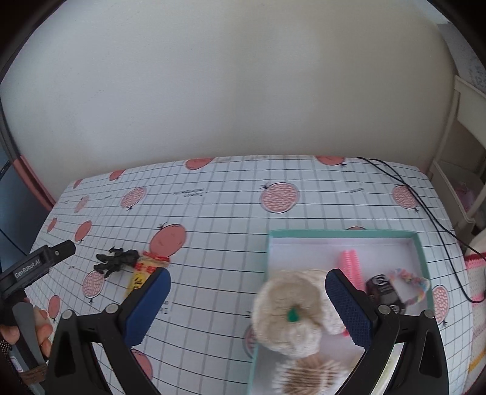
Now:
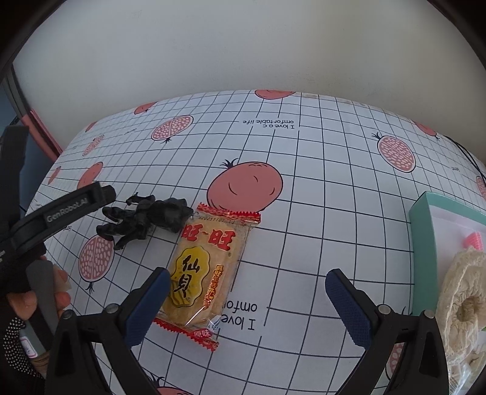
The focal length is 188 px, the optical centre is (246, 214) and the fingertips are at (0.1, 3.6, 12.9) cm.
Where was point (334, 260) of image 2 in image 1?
[207, 279]
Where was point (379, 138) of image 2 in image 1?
[266, 188]
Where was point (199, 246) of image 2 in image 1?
[142, 273]
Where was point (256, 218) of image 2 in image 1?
[167, 260]
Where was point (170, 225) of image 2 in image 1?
[130, 263]
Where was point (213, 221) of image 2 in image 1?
[148, 261]
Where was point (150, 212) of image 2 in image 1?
[120, 257]
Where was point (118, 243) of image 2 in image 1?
[106, 274]
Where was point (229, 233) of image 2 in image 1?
[155, 267]
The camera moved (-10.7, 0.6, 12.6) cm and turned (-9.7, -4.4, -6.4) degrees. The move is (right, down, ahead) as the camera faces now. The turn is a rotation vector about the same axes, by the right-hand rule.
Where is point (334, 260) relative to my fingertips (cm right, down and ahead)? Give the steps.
Match in image 1: (207, 279)
Lens distortion: too large to triangulate
Depth ≈ 12.6 cm
Right of the camera ≈ 6.6 cm
Down from the camera ≈ 3.5 cm
Offset = (right, down, depth) − fingertips = (6.6, 3.5, 12.6) − (0.1, 3.6, 12.9) = (6.5, -0.1, -0.3) cm
Is that point where the fingertips would close? no
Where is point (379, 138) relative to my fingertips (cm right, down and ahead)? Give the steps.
Match in image 1: (266, 188)
Lens distortion: too large to triangulate
Depth ≈ 18.5 cm
Right of the camera ≈ 17.6 cm
Down from the camera ≈ -9.9 cm
Offset = (right, down, depth) − fingertips = (17.6, -9.9, 18.5) − (0.1, 3.6, 12.9) = (17.5, -13.5, 5.6) cm
Is that point where the fingertips would close? no
